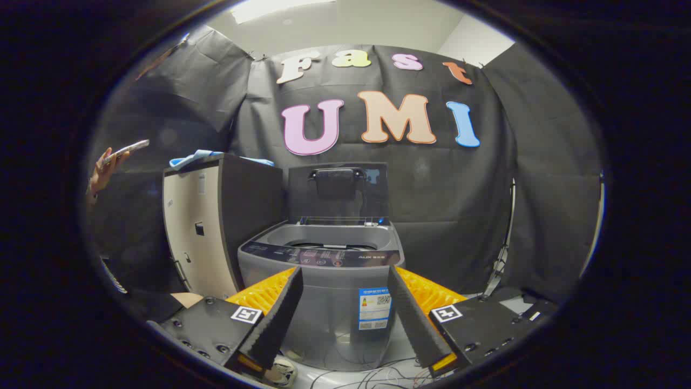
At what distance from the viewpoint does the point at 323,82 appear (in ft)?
2.300

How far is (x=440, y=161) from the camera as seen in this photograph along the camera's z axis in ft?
2.284

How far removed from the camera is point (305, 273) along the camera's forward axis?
0.953 feet

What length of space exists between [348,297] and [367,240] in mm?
248

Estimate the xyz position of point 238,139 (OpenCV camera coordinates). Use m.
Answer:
(-0.561, -0.361, 0.712)

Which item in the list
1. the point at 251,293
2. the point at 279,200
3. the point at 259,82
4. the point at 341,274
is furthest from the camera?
the point at 259,82

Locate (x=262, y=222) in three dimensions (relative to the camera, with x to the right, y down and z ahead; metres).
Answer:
(-0.273, 0.076, 0.505)

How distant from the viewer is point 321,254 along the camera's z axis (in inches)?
13.81

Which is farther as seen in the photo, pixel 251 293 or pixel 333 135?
pixel 333 135

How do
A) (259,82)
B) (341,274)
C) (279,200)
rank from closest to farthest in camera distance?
(341,274), (279,200), (259,82)

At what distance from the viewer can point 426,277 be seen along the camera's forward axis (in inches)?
29.48

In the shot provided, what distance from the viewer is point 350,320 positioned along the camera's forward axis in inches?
11.86

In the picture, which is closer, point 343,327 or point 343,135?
point 343,327

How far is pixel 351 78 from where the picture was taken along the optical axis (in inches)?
26.87

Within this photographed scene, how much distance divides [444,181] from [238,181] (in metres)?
0.770

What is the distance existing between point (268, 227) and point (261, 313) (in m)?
0.528

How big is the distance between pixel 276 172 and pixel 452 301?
2.075 feet

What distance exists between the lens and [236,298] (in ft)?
0.253

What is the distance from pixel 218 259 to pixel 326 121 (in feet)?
2.368

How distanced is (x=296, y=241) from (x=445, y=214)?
2.064 ft

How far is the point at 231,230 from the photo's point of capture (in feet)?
1.143

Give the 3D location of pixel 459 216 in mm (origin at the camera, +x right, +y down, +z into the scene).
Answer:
(510, 78, 706)

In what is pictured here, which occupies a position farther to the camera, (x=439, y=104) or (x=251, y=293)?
(x=439, y=104)
